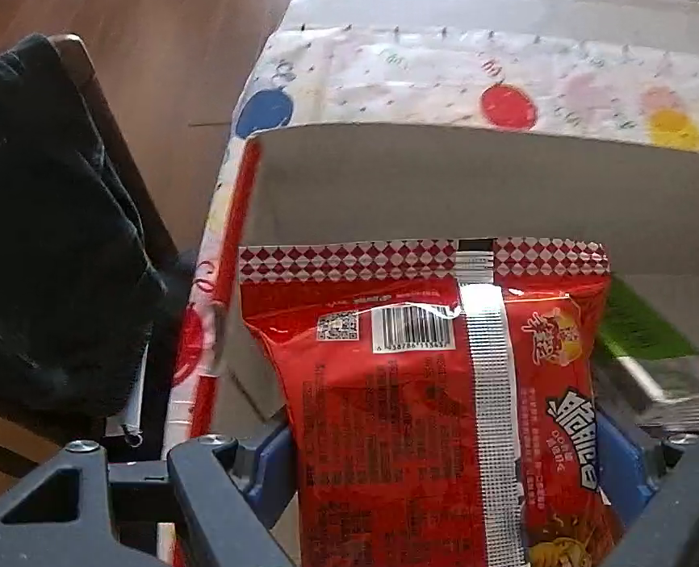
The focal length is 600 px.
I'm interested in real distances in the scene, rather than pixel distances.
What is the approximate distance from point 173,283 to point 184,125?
92.2 centimetres

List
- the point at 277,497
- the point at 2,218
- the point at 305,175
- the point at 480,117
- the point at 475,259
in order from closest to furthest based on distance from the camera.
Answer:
the point at 277,497
the point at 475,259
the point at 305,175
the point at 480,117
the point at 2,218

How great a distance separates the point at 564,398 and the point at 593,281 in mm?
36

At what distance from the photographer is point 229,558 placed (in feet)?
0.218

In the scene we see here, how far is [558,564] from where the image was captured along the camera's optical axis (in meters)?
0.118

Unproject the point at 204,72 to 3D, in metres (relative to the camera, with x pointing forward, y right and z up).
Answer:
(1.573, -0.415, 0.571)

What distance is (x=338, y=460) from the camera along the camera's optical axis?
0.126 meters

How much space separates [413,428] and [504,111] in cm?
33.0

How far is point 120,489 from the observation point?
0.297 ft

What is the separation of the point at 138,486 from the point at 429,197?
0.233 metres

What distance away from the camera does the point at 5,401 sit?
48.2 centimetres

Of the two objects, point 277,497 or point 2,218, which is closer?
point 277,497

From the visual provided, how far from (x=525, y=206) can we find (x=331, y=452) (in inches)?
8.15

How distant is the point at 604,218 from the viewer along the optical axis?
11.56 inches

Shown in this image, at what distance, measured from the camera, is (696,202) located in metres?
0.272

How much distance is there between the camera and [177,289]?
2.223ft

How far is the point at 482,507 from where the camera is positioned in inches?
4.84

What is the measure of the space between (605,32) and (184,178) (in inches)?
44.34

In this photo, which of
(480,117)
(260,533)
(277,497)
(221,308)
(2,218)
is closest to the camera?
(260,533)

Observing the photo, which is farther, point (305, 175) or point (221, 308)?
point (305, 175)

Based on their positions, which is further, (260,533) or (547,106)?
(547,106)

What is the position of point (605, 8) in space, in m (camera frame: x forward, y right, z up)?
(0.466, 0.222, 0.248)

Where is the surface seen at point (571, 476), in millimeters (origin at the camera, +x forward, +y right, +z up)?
(124, 48, -44)
